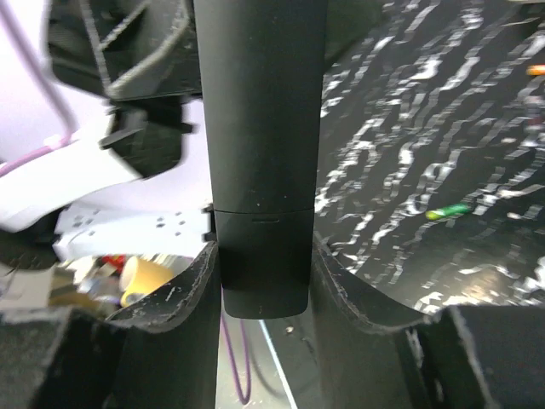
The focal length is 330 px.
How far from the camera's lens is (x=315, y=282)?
119mm

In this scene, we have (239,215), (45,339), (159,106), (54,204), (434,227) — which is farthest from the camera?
(434,227)

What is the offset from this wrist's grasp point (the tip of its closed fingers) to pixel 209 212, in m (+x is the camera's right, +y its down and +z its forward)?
(-0.096, -0.013, 0.342)

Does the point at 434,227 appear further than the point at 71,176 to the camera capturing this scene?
Yes

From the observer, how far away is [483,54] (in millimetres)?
429

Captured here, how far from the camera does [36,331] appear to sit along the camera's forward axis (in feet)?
0.11

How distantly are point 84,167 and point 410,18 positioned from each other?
1.768 ft

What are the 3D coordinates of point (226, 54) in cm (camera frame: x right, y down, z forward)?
(-1.4, -4.5, 9.7)

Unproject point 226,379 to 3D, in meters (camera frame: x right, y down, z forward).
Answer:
(-0.086, 0.296, 0.571)

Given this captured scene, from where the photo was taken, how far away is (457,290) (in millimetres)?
360

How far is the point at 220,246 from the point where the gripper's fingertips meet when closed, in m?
0.03

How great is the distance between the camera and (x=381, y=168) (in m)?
0.49

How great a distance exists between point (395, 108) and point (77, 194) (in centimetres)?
44.4

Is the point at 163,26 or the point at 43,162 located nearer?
the point at 163,26

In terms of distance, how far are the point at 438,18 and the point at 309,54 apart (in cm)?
52.7

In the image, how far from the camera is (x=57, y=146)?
33.7 centimetres

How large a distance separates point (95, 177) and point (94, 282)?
0.53 metres

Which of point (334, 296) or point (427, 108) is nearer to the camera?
point (334, 296)

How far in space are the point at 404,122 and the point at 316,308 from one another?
0.43 meters

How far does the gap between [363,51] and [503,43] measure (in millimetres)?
240

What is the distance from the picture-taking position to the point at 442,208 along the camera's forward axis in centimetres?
39.5

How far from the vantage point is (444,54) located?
0.47m

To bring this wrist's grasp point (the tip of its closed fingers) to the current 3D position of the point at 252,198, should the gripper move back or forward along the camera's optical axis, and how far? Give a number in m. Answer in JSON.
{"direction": "back", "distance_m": 0.032}

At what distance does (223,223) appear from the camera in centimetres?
12.5

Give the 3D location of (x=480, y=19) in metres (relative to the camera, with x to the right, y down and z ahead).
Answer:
(0.279, -0.257, 0.449)

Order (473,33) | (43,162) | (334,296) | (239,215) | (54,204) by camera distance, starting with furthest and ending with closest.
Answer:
(473,33), (54,204), (43,162), (239,215), (334,296)

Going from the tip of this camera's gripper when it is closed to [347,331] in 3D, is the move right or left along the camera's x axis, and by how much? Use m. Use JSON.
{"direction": "right", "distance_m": 0.017}
